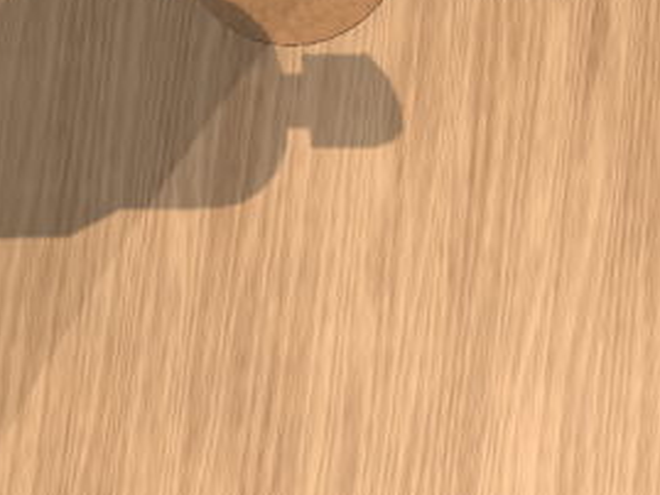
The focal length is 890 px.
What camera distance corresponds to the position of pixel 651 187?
0.366 m

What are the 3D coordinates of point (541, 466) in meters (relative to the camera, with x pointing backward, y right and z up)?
(-0.374, 0.089, -0.093)

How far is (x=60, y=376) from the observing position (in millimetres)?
396

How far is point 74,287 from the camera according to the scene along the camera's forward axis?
395 mm

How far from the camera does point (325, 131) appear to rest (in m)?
0.381

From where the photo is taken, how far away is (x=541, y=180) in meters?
0.371

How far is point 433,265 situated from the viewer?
1.237 ft

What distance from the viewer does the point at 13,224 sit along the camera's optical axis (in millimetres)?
397

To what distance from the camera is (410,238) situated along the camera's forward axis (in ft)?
1.240

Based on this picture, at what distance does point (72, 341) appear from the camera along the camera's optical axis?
395 millimetres
